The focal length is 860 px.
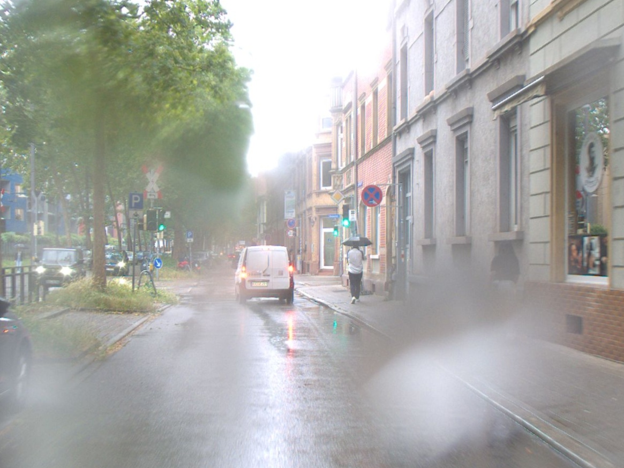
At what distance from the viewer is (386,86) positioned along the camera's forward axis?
1093 inches

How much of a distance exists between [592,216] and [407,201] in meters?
12.6

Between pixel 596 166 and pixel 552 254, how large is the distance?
172 cm

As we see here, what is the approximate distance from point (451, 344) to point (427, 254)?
7.93 meters

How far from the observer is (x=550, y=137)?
1341 centimetres

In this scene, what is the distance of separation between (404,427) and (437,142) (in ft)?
44.7

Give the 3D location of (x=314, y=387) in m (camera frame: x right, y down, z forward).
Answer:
(0.02, 1.70, 9.97)

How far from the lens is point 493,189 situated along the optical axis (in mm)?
16369

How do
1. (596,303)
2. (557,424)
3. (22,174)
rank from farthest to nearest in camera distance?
(22,174) > (596,303) > (557,424)

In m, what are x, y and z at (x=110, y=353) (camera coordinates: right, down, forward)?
(-2.92, 1.64, 12.37)

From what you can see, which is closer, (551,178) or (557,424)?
(557,424)

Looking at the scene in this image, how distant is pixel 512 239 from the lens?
1400 centimetres

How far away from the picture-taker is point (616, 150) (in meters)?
11.2

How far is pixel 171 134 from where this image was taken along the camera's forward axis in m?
55.2

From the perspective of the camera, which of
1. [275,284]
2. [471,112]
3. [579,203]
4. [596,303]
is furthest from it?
[275,284]

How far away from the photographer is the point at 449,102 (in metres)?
19.8

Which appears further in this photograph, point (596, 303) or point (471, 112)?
point (471, 112)

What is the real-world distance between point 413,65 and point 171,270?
35.4 metres

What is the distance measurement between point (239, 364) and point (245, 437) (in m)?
4.88

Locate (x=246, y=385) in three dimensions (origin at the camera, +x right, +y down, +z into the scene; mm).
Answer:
(-763, 1687, 10038)

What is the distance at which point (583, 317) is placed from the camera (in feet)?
40.6

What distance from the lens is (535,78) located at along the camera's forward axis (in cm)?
1313

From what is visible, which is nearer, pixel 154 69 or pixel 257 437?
pixel 257 437
